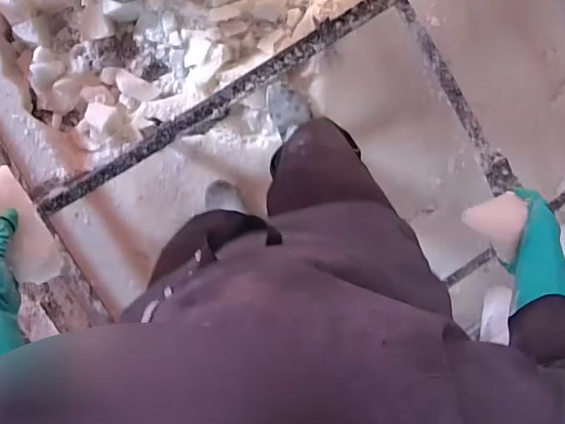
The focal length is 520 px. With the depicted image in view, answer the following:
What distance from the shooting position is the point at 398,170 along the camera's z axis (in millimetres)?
1401

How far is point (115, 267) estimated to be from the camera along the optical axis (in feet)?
4.778

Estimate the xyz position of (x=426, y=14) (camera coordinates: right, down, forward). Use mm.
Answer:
(421, -514, 1309)

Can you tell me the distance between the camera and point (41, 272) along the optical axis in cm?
62.4

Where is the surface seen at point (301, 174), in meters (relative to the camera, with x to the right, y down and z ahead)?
(0.027, -0.052, 0.731)

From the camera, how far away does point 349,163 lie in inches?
29.96

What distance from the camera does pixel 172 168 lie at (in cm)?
139.9

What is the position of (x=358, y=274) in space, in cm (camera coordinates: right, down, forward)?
(6.0, 5.0, 39.9)

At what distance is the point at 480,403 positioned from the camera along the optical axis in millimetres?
214

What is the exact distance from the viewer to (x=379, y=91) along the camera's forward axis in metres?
1.367

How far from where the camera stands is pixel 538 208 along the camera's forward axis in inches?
26.21

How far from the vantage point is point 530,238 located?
0.633 metres
